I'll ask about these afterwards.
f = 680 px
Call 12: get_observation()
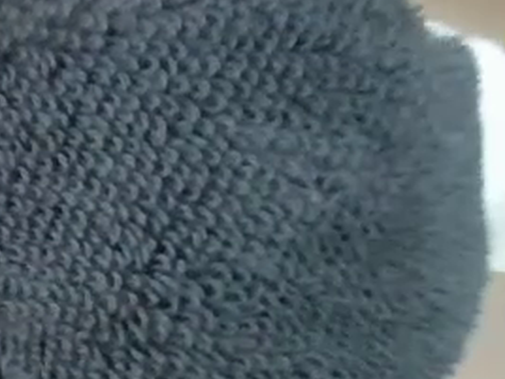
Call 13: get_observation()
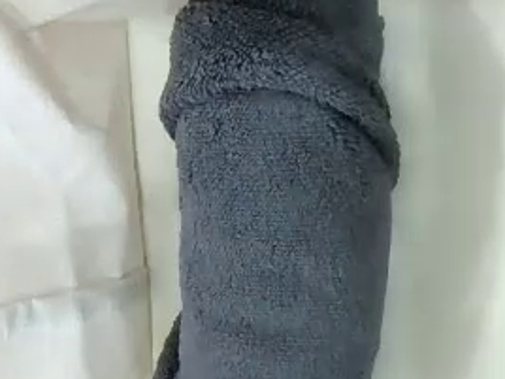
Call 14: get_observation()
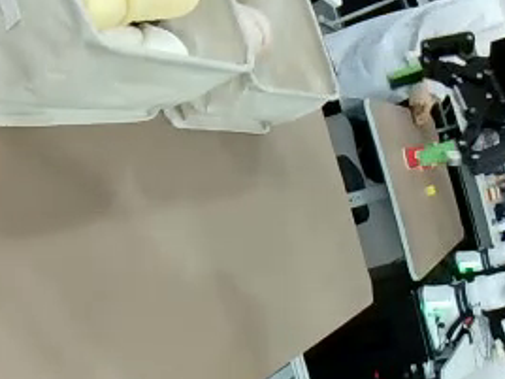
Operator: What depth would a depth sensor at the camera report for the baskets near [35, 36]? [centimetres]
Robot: 46.4
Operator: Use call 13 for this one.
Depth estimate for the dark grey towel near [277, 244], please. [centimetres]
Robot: 20.5
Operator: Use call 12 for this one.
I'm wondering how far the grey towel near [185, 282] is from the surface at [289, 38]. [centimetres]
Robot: 3.0
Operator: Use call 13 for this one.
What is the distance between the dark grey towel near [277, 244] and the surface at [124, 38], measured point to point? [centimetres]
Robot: 14.2
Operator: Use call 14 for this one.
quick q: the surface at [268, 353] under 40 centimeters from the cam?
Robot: Nope.
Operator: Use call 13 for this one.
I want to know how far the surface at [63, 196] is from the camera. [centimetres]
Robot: 27.0
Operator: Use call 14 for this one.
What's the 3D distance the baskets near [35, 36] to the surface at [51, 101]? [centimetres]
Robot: 7.4
